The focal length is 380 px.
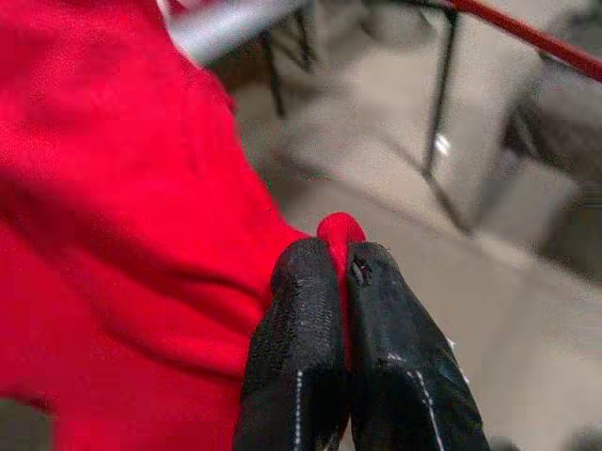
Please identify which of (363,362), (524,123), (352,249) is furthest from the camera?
(524,123)

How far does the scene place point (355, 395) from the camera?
0.064 metres

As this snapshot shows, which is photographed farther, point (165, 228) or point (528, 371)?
point (528, 371)

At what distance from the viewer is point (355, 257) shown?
81 millimetres

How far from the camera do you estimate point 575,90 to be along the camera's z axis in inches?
27.49

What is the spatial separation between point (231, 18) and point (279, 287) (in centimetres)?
33.6

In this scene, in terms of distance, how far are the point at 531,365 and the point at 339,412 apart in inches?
37.68

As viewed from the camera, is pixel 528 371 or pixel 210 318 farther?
pixel 528 371

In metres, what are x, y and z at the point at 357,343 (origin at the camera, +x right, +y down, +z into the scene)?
(0.008, 0.020, 0.065)

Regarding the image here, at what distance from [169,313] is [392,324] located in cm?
7.3

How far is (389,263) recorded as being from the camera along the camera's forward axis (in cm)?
8.1

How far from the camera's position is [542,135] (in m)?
0.733

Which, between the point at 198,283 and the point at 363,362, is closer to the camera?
the point at 363,362

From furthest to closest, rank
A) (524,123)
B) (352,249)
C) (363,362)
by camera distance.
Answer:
(524,123) > (352,249) > (363,362)

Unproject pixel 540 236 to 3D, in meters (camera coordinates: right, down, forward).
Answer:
(0.569, 0.021, 0.947)

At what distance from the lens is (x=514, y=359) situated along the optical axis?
84.7 cm

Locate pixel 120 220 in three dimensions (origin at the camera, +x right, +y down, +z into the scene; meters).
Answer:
(-0.051, -0.002, 0.104)

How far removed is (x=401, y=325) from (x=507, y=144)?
2.758ft

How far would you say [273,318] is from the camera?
6.6 cm

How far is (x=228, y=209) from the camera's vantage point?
11.3cm

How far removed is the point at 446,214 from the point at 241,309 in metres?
0.975

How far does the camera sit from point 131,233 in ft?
0.340

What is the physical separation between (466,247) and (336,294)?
37.54 inches
